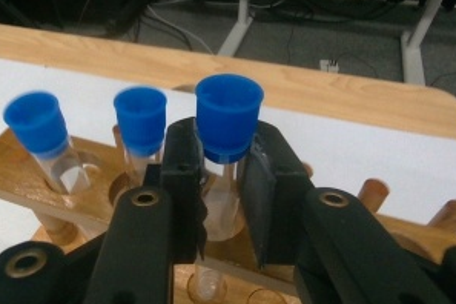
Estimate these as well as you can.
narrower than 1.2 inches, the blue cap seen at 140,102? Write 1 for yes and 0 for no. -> 1
